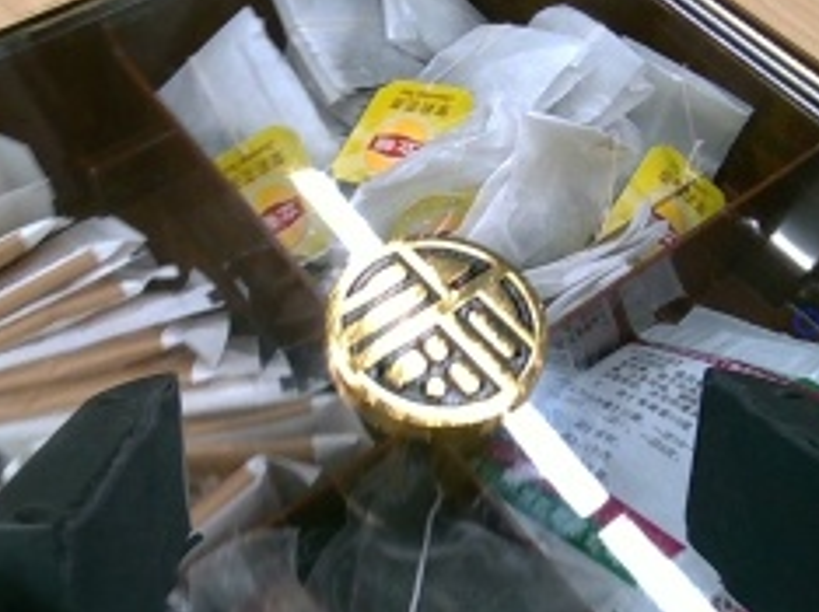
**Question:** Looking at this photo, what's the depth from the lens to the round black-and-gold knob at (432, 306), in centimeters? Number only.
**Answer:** 11.3

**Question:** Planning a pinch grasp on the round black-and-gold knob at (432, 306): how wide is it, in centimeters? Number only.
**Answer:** 3.1

